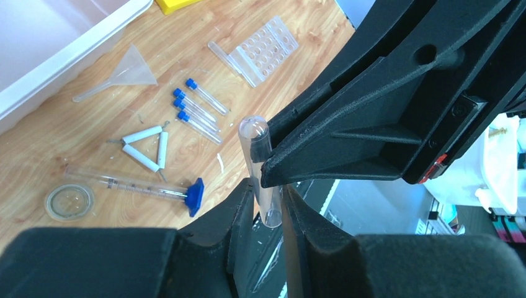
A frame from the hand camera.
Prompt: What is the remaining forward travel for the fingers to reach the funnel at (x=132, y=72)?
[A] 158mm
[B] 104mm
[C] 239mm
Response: [C]

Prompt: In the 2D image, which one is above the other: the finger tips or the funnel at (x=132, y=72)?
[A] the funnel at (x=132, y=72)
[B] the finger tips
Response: [A]

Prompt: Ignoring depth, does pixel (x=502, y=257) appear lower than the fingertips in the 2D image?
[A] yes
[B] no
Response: [A]

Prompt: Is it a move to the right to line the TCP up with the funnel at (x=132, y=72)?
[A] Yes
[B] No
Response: [B]

